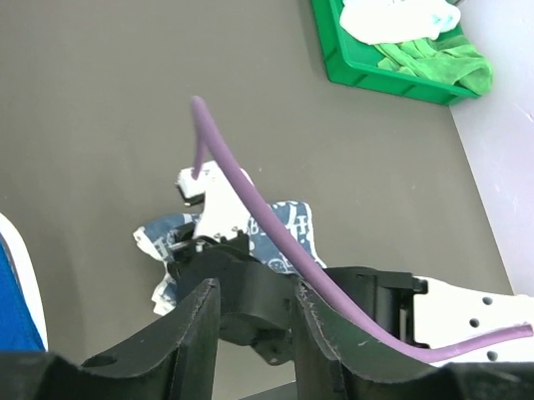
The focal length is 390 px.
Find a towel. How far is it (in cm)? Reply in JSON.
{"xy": [451, 61], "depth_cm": 79.6}
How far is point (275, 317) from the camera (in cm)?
25.4
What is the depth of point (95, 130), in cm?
48.4
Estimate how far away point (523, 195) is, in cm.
78.9
